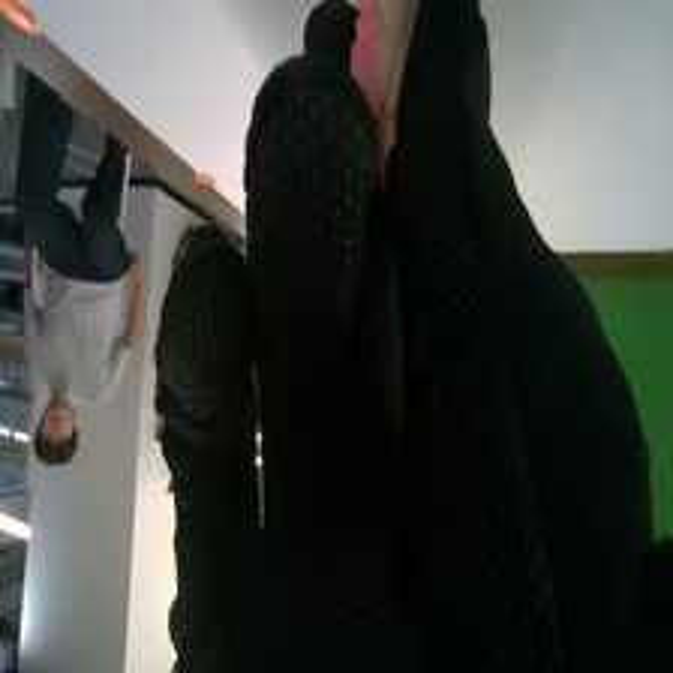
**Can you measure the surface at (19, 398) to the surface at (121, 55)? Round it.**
449cm

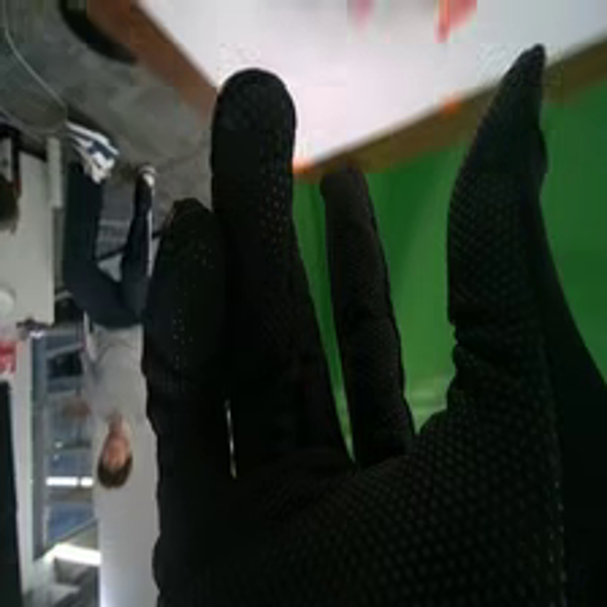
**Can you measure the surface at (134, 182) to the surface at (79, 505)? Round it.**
275cm

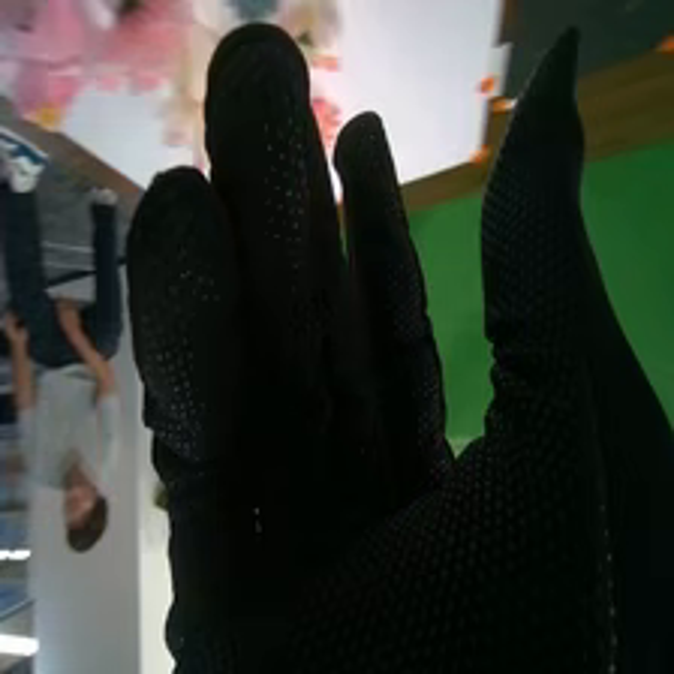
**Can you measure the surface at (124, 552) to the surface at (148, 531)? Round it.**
19cm

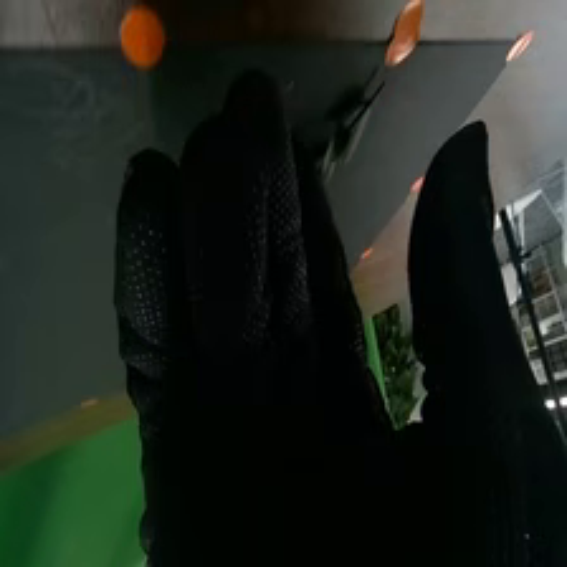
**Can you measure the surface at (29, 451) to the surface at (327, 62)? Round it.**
46cm

